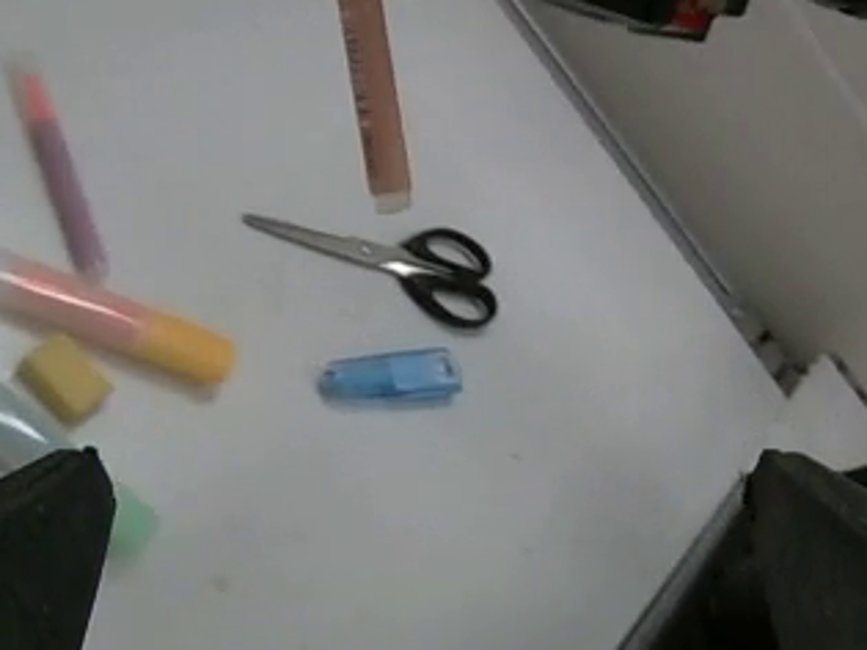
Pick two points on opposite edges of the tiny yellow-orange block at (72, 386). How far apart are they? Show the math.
True size ≈ 3.4 cm
Endpoints: (34, 348), (94, 408)
Size in pixels = √((94 − 34)² + (408 − 348)²) = 85 px
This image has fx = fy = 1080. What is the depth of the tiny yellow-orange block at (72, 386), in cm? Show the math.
Distance from the camera = focal length × true size / size in pixels = 1080 × 3.4 / 85 = 43.2 cm
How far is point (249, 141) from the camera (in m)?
0.57
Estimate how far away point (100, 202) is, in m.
0.50
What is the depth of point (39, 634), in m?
0.13
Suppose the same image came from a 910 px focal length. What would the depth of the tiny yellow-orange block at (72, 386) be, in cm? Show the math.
Distance from the camera = focal length × true size / size in pixels = 910 × 3.4 / 85 = 36.4 cm
